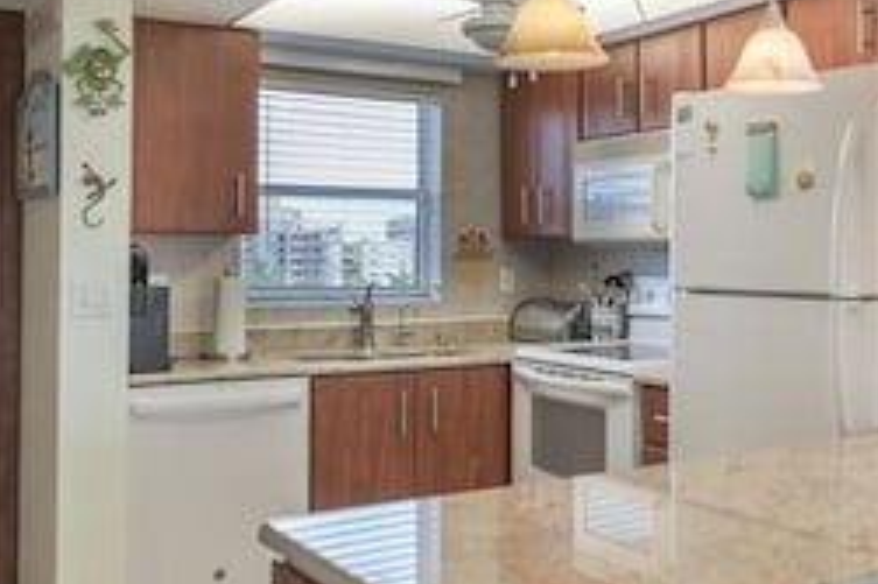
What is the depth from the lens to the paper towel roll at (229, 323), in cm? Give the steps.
Edge pixels: (231, 274), (229, 361)
Physical size across the view: about 35.1 cm
Size in the image = sqrt((231 - 229)^2 + (361 - 274)^2) = 87 px
Focal length: about 1070 px
Distance from the camera = focal length * physical size / size in the image = 1070 * 35.1 / 87 = 431.7 cm
